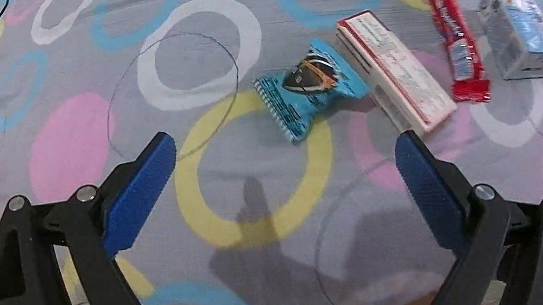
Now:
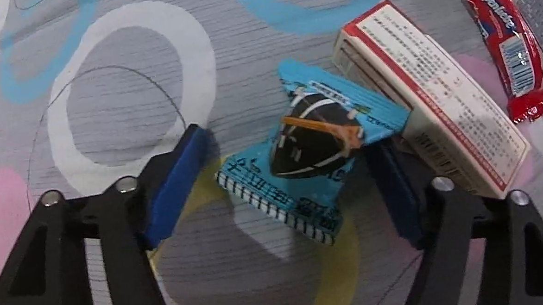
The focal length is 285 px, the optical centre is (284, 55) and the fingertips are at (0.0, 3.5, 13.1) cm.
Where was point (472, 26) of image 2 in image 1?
[435, 34]
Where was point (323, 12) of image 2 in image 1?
[331, 16]
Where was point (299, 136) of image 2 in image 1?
[303, 70]
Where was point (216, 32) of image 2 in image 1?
[263, 20]
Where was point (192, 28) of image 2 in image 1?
[248, 16]
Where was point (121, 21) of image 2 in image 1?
[200, 7]
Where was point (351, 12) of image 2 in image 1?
[349, 17]
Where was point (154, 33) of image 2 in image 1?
[223, 17]
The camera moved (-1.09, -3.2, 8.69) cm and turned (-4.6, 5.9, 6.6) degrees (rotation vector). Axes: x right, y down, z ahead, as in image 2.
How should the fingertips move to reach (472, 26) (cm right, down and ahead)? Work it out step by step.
Same point in image 1: (435, 34)
Lens distortion: too large to triangulate
Depth by eye ≈ 14.7 cm
Right of the camera ≈ 11.5 cm
Down from the camera ≈ -1.8 cm
Offset = (right, down, depth) − fingertips = (11.5, -1.8, 14.7) − (0.0, 3.5, 13.1) = (11.5, -5.3, 1.6) cm
If I closed now, would that point be between the fingertips? no
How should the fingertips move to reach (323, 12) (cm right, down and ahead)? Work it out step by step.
Same point in image 1: (331, 16)
Lens distortion: small
Without the rotation = (331, 16) rotated by (4.6, -5.9, -6.6) degrees = (296, -11)
Disparity in x = 296 − 323 = -27 px
Pixels from centre = 296 − 284 = 12 px
Depth = (focal length × move right − pixels from centre × move ahead) / disparity = (285 × (-1.09) − 12 × 8.69) / (-27) = (-310.65 − 104.28) / (-27) = -414.93 / (-27) = 15.4 cm
Right of the camera = (x − centre x) × depth / focal length = (323 − 284) × 15.4 / 285 = 2.1 cm
Down from the camera = (y − centre y) × depth / focal length = (12 − 55) × 15.4 / 285 = -2.3 cm
Offset = (right, down, depth) − fingertips = (2.1, -2.3, 15.4) − (0.0, 3.5, 13.1) = (2.1, -5.8, 2.3) cm
If I closed now, would that point be between the fingertips? no
